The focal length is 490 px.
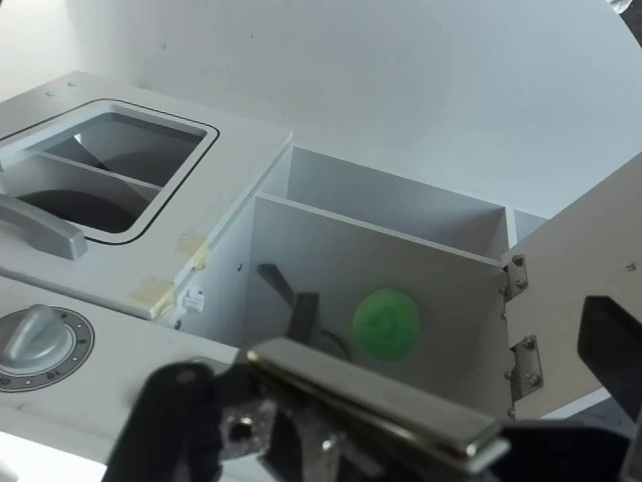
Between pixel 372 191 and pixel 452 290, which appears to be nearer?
pixel 452 290

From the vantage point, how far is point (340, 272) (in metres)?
0.479

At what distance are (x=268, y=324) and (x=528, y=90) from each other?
0.375 meters

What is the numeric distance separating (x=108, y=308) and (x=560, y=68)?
470 mm

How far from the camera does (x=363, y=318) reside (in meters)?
0.452

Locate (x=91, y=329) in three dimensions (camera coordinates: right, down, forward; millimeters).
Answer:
(-133, 52, 297)

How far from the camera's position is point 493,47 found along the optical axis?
498 mm

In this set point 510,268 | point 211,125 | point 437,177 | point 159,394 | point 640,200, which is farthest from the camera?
point 437,177

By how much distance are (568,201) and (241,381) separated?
0.545 metres

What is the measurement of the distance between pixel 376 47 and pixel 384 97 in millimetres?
54

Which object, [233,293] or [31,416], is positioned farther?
[233,293]

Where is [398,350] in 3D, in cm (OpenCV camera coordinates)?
(7.0, 9.9, 43.8)

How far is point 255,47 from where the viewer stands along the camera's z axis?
566 millimetres

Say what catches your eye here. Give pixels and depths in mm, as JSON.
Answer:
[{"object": "knobs", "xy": [36, 339], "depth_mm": 279}, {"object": "oven door", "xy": [206, 191], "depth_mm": 423}, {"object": "gray handle", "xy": [6, 211], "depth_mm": 332}]

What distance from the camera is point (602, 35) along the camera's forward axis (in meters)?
0.464

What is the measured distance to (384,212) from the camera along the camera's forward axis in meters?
0.554

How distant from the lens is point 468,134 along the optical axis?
1.809 feet

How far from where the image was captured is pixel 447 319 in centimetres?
46.9
